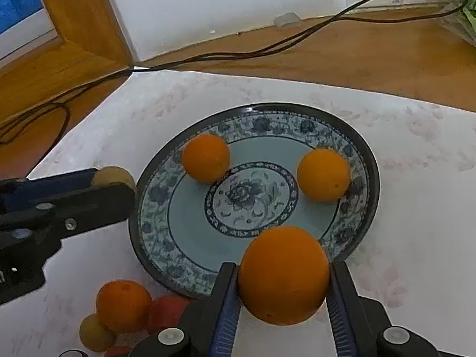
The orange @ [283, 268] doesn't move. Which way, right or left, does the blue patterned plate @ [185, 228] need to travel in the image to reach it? right
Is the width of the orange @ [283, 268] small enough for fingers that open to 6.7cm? yes
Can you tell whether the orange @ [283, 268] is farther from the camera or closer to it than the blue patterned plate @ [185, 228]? closer
